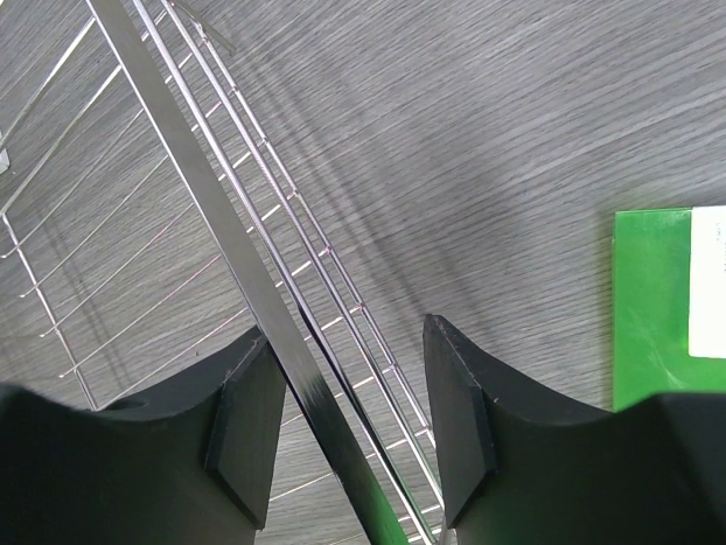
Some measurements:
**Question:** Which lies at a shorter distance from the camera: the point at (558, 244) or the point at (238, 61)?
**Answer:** point at (558, 244)

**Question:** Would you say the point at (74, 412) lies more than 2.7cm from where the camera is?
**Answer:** yes

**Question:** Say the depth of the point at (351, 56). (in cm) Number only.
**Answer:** 21.6

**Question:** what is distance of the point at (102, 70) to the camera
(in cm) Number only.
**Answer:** 28.5

